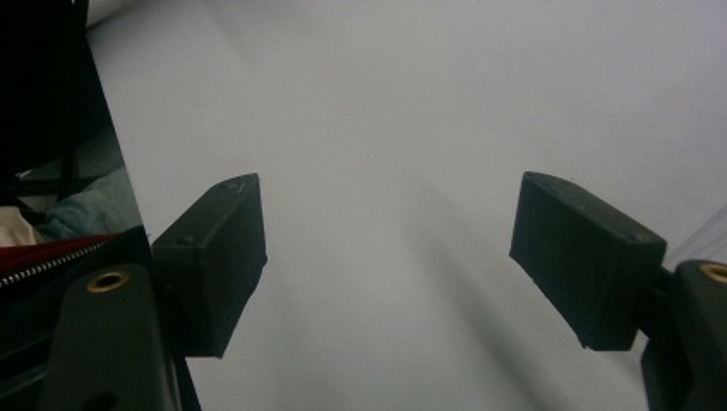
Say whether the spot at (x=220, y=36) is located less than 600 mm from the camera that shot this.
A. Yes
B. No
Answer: A. Yes
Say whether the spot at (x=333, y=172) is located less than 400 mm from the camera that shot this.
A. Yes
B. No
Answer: A. Yes
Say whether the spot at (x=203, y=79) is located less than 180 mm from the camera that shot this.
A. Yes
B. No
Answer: B. No
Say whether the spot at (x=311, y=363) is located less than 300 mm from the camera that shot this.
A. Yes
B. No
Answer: A. Yes
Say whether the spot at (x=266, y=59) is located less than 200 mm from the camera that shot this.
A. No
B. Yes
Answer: A. No
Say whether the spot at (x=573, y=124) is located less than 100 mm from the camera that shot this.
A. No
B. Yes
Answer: A. No
